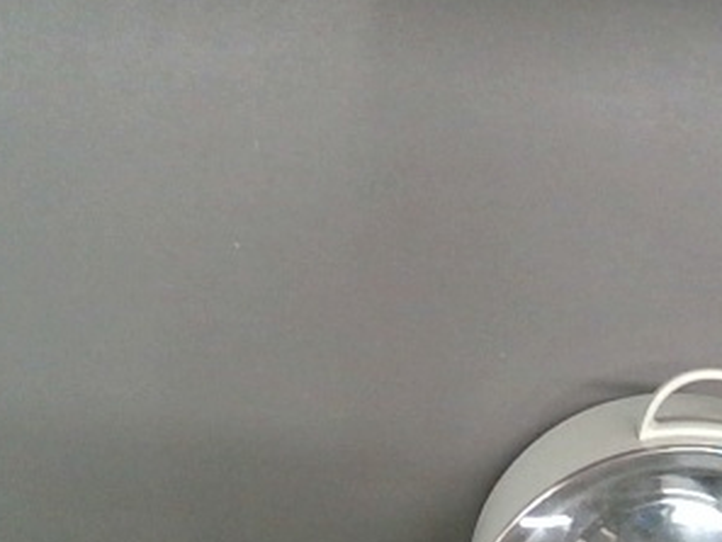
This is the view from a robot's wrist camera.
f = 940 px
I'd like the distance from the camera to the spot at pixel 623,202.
56 cm
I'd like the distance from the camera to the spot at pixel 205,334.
62 cm
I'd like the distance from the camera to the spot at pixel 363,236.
60 cm
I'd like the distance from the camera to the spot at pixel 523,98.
57 cm
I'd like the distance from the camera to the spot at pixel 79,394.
64 cm
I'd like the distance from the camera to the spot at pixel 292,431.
62 cm
